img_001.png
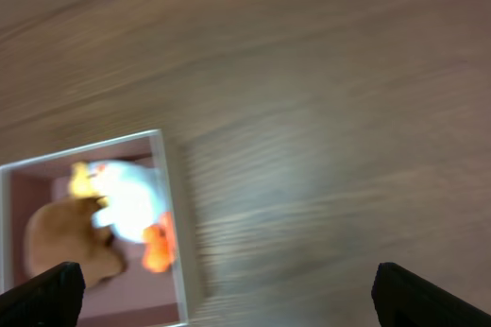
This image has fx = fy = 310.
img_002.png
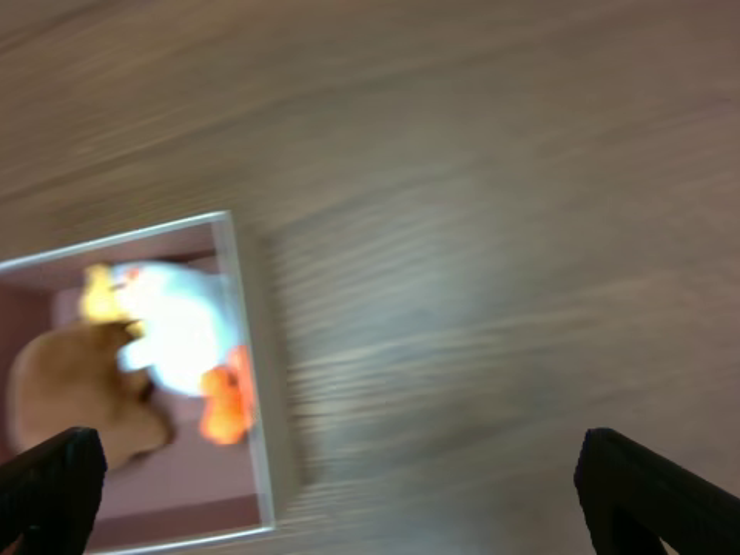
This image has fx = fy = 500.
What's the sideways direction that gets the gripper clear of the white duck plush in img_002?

right

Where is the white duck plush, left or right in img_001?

left

